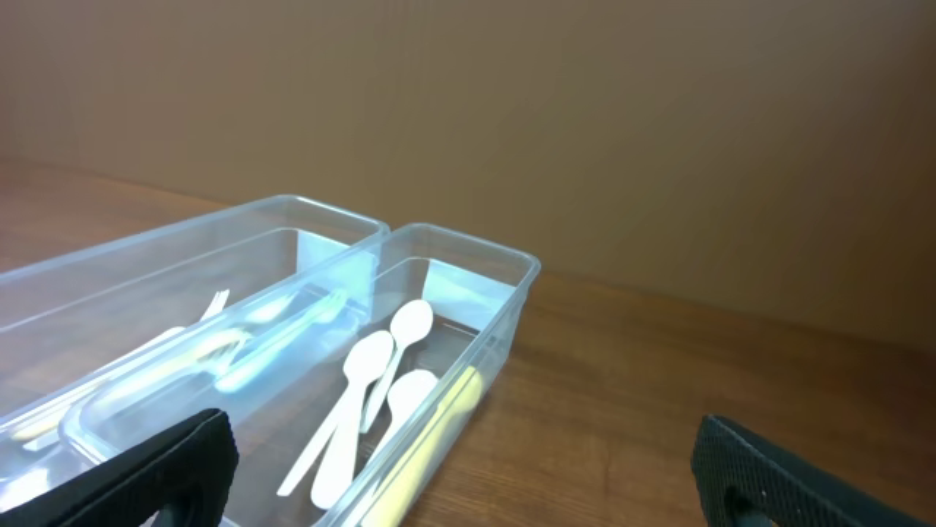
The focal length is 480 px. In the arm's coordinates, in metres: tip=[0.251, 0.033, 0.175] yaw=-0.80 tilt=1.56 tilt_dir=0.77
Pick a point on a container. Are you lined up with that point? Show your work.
Container: pixel (271, 379)
Where the gripper would land if lowered straight down: below the picture
Gap right in the picture ≈ -0.121 m
Gap up in the picture ≈ 0.214 m
Picture right, in the arm's axes = (cos(yaw), sin(yaw)) = (cos(-0.80), sin(-0.80)) = (0.697, -0.717)
Picture up, in the arm's axes = (-sin(yaw), cos(yaw)) = (0.717, 0.697)
Move = gap right × picture right + gap up × picture up = -0.121 × (0.697, -0.717) + 0.214 × (0.717, 0.697) = (0.069, 0.236) m
New position = tip + move = (0.251, 0.033) + (0.069, 0.236) = (0.320, 0.269) m
Length of the move = √(0.069² + 0.236²) = 0.246 m
Lined up (within 0.02 m)? 0.246 ≥ 0.02, so no
